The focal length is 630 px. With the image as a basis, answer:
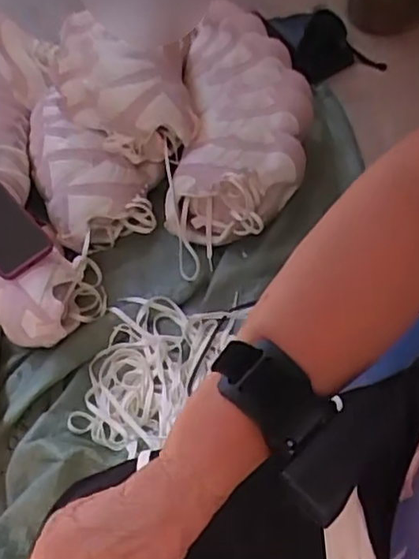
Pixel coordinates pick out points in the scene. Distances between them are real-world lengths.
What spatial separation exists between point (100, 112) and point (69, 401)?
1.455 ft

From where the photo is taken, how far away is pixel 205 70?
1.023 m

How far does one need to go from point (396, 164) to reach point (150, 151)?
0.681 meters

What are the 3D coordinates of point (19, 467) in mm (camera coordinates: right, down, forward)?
(-228, 226, 746)

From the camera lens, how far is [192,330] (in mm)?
900

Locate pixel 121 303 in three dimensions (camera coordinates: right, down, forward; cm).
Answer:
(-13.0, 3.7, 94.0)

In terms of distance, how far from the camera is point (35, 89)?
3.545ft

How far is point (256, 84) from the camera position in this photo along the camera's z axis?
983 mm

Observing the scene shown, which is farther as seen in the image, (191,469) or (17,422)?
(17,422)

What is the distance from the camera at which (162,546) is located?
288 millimetres

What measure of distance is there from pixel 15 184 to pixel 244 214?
326 millimetres

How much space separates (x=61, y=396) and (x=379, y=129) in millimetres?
808

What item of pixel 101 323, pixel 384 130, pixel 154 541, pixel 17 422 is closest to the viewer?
pixel 154 541

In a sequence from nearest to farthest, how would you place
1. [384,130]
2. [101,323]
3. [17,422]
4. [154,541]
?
[154,541] < [17,422] < [101,323] < [384,130]

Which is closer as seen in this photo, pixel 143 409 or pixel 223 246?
pixel 143 409

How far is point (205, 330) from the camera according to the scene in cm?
90.6

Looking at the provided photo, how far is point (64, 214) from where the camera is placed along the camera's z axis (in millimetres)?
948

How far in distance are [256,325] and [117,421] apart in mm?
543

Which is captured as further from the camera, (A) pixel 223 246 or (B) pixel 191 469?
(A) pixel 223 246

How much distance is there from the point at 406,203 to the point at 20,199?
0.704 meters

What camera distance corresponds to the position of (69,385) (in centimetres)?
84.5

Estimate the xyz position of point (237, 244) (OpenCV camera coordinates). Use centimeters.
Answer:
(4.3, -5.1, 94.2)

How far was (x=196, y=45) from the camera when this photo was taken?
104.2 cm
